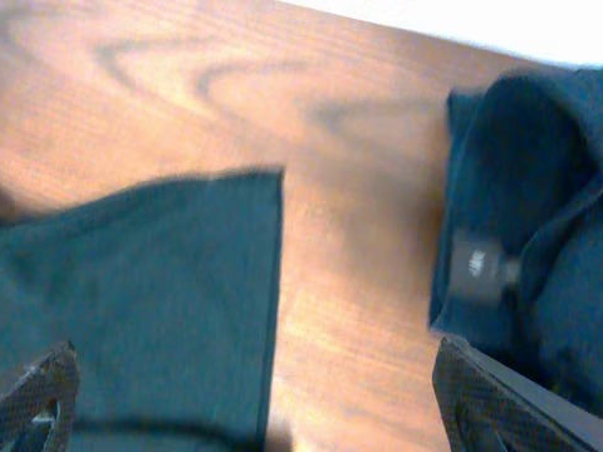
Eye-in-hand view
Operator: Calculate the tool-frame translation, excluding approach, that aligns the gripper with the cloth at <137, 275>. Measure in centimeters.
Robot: left 8.4 cm; down 8.5 cm
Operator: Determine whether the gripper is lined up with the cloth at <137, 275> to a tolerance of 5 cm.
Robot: nope
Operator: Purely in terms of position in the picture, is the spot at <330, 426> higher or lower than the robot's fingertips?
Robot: lower
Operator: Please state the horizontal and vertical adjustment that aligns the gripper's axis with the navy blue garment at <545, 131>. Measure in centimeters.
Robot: right 17.4 cm; up 2.1 cm
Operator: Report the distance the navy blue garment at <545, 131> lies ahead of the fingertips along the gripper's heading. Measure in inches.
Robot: 6.8 in
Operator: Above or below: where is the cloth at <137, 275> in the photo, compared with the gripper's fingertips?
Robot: above
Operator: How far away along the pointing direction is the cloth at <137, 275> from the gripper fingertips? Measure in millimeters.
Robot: 180 mm
